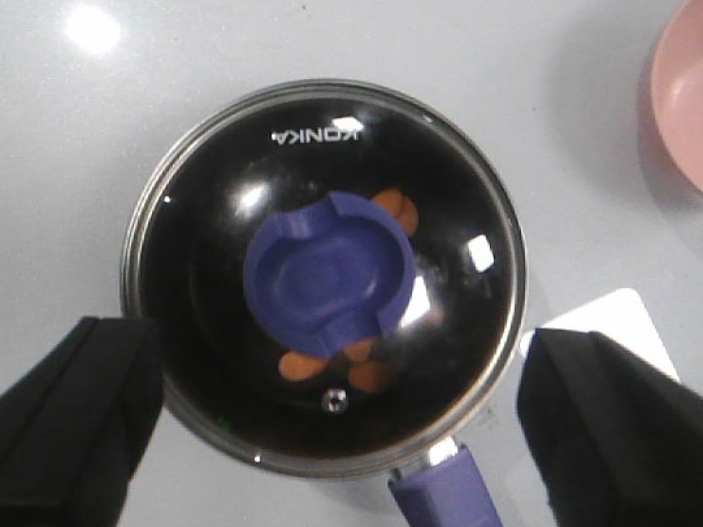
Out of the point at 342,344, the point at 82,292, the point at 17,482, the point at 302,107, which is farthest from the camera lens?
the point at 82,292

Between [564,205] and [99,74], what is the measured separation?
0.907 feet

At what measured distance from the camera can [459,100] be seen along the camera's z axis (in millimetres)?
366

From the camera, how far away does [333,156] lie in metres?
0.267

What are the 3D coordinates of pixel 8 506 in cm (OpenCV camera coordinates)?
(-3.5, 2.5, 6.6)

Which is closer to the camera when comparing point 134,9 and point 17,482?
point 17,482

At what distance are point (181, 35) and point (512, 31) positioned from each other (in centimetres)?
19.2

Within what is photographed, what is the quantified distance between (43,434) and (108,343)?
0.020m

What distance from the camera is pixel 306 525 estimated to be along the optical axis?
1.186 ft

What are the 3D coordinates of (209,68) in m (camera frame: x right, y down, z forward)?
(-0.082, -0.113, 0.360)

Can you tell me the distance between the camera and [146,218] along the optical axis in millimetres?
270

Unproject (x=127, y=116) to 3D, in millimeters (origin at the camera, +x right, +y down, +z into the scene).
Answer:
(-128, -84, 358)

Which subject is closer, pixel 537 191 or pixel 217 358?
pixel 217 358

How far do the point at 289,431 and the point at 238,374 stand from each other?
0.104ft

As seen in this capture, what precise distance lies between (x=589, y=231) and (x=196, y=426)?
23.8 centimetres

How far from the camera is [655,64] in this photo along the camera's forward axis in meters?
0.309

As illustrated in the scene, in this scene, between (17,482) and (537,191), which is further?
(537,191)

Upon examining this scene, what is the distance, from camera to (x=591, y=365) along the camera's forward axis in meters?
0.096

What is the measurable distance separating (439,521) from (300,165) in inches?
6.30

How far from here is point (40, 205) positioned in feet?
1.165

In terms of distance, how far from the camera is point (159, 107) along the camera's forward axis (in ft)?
1.177

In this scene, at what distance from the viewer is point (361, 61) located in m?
0.364

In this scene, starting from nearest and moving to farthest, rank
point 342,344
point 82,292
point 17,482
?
point 17,482 < point 342,344 < point 82,292
